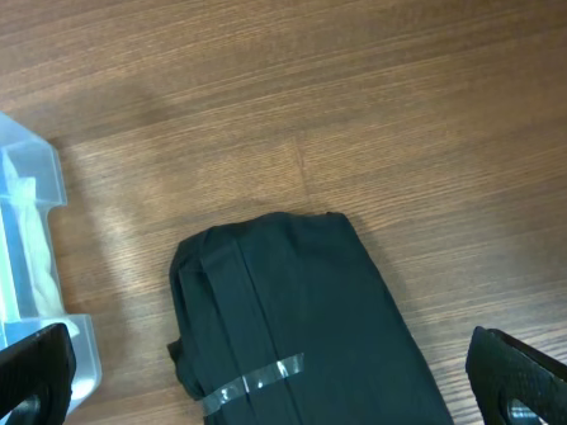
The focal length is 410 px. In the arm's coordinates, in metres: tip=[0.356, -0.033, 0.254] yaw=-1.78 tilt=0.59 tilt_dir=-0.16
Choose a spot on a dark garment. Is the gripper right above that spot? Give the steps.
Dark garment: at (279, 291)
Where the gripper would land: (291, 286)
Error right in the image: about -0.009 m
Error up in the image: about -0.004 m
Image right, in the arm's axes = (cos(yaw), sin(yaw)) = (cos(-1.78), sin(-1.78)) = (-0.208, -0.978)
Image up, in the arm's axes = (-sin(yaw), cos(yaw)) = (0.978, -0.208)
Move = error right * image right + error up * image up = -0.009 * (-0.208, -0.978) + (-0.004) * (0.978, -0.208) = (-0.002, 0.010) m
Goal = tip + move = (0.356, -0.033) + (-0.002, 0.010) = (0.354, -0.023) m
Distance to move = sqrt((-0.002)^2 + 0.010^2) = 0.010 m
Lined up (within 0.02 m)? 0.010 < 0.02, so yes
